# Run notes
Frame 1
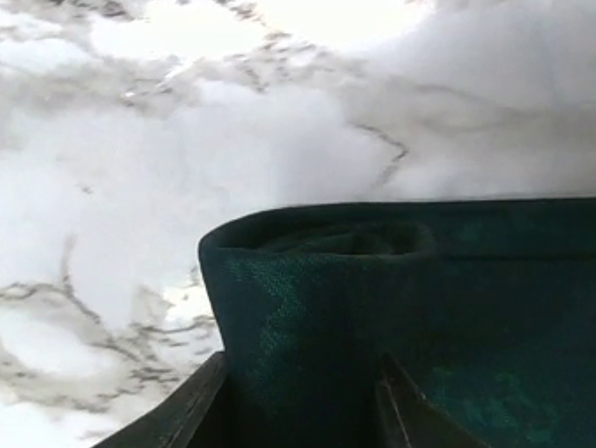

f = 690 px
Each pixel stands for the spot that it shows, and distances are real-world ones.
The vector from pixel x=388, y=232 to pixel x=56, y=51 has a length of 105 millimetres.
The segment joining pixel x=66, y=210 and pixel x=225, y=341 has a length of 101 millimetres.
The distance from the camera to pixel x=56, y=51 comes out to 198 millimetres.
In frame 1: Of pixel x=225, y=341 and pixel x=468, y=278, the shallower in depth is pixel x=225, y=341.
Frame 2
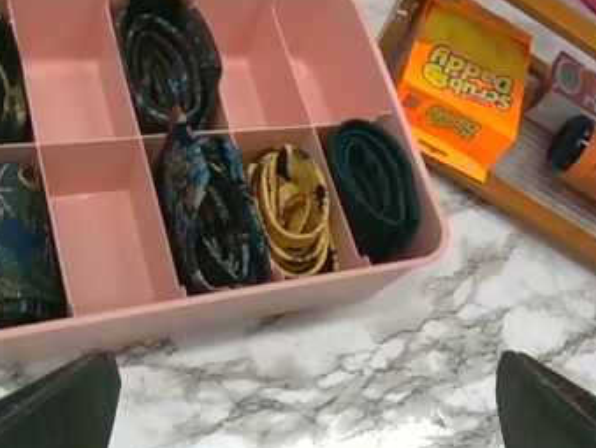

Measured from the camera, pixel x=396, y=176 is 474 millimetres away.
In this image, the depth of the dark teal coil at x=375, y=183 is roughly 477 millimetres.
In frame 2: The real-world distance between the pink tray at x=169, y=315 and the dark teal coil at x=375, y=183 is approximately 173 millimetres.
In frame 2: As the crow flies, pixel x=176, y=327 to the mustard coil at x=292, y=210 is 105 millimetres.
